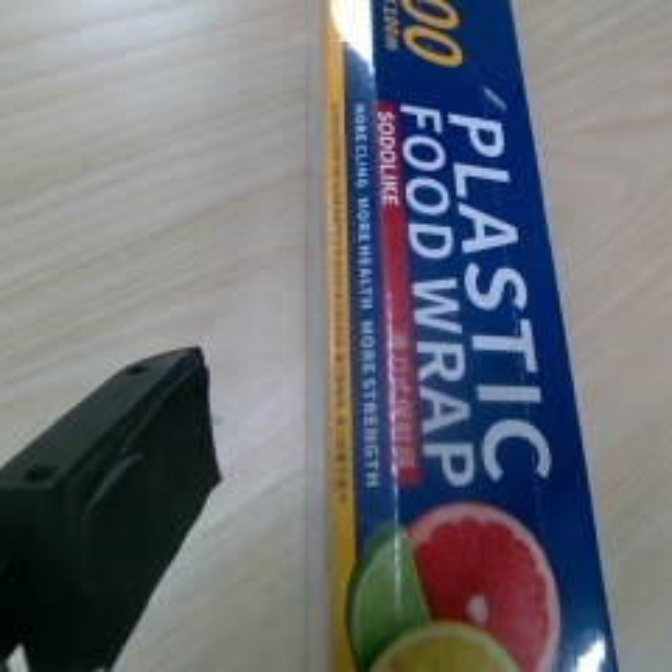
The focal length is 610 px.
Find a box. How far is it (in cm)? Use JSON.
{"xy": [460, 522], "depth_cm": 10.3}
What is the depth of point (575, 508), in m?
0.108
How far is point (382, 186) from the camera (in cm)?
12.5
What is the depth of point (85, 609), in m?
0.064
